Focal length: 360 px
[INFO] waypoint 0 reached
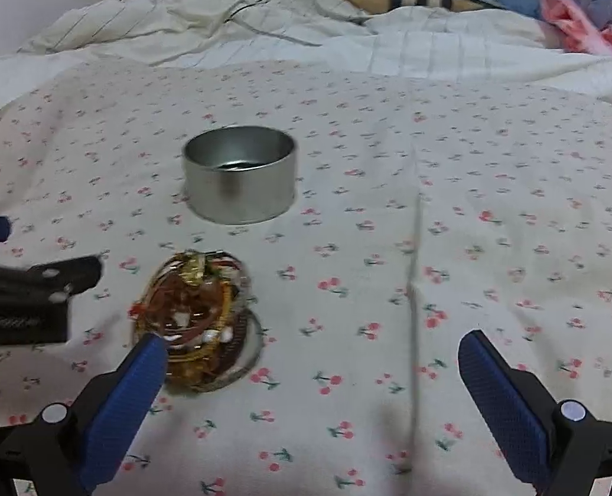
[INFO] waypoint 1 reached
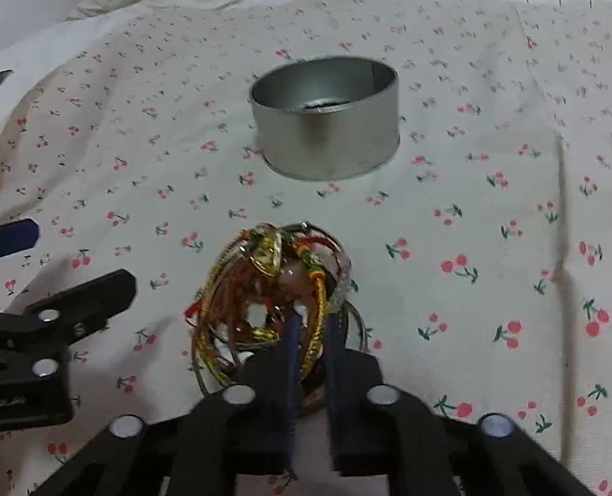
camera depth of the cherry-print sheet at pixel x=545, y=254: 15.2 centimetres
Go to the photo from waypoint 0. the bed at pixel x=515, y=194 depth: 29.1 centimetres
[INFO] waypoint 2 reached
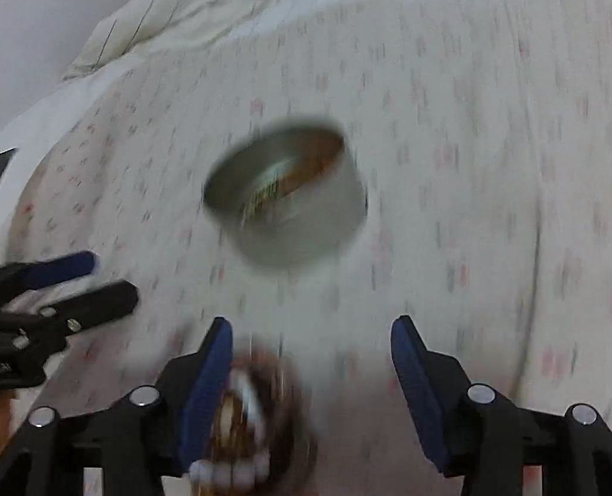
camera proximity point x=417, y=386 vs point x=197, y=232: Point x=417, y=386
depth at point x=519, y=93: 21.7 centimetres
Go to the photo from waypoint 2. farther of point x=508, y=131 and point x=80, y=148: Point x=80, y=148
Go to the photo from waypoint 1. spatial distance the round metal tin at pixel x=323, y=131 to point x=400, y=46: 21.5 centimetres
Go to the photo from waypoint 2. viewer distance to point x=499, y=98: 22.2 centimetres
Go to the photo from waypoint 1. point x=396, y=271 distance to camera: 17.5 centimetres
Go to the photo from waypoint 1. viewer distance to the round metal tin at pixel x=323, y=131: 20.0 centimetres
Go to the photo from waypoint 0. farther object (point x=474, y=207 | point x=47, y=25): Point x=47, y=25
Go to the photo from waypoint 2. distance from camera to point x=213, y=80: 50.7 centimetres
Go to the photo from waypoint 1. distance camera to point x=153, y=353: 17.4 centimetres
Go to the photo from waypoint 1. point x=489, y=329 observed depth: 14.3 centimetres
